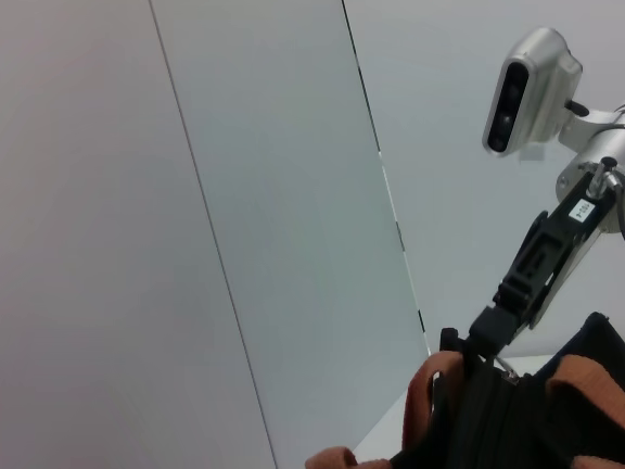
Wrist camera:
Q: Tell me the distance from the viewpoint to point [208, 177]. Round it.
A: The camera is 62 cm from point [208, 177].
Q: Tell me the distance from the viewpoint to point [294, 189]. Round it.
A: The camera is 75 cm from point [294, 189].
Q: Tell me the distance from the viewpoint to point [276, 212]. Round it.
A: The camera is 71 cm from point [276, 212].
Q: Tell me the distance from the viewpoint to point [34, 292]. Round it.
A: The camera is 45 cm from point [34, 292].
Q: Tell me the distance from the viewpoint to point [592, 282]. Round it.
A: The camera is 86 cm from point [592, 282].
